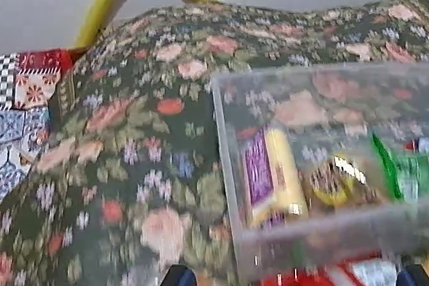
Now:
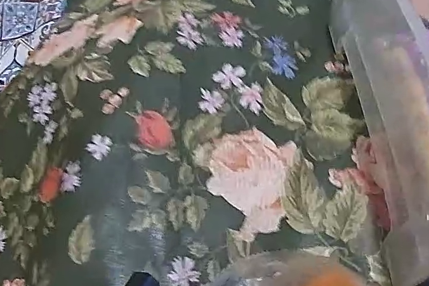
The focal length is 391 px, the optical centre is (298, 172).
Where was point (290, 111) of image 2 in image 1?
[188, 196]
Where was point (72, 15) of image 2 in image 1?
[57, 135]
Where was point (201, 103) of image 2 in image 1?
[137, 196]
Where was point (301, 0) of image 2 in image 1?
[200, 123]
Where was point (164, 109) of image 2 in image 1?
[116, 200]
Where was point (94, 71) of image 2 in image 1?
[76, 178]
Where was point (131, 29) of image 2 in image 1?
[96, 151]
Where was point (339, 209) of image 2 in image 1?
[213, 249]
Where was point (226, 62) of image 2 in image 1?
[152, 169]
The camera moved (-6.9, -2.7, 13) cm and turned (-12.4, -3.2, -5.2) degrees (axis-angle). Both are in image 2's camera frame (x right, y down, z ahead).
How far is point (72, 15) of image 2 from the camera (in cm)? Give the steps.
Match in image 1: (57, 135)
Lens distortion: too large to triangulate
Estimated depth ≈ 24.7 cm
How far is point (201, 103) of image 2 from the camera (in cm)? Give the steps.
Match in image 1: (137, 196)
Lens distortion: too large to triangulate
Estimated depth ≈ 17.8 cm
